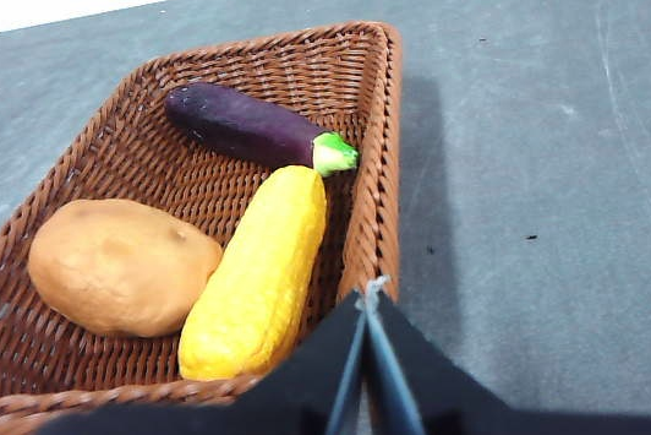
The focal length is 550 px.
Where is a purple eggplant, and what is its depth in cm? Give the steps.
Location: (249, 125)
Edges: (251, 160), (271, 102)
Apparent span = √((271 − 251)² + (160 − 102)²) = 61 px
True span ≈ 3.8 cm
Distance = focal length × true span ÷ apparent span = 550 × 3.8 ÷ 61 = 34.3 cm
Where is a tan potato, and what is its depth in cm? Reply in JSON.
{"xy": [120, 266], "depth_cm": 22.8}
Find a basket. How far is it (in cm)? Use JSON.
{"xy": [118, 148], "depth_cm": 34.1}
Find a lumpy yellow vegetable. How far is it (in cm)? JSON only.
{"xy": [256, 273], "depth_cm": 22.4}
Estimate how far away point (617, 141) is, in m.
0.328
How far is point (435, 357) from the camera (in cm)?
9.4
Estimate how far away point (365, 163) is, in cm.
26.5
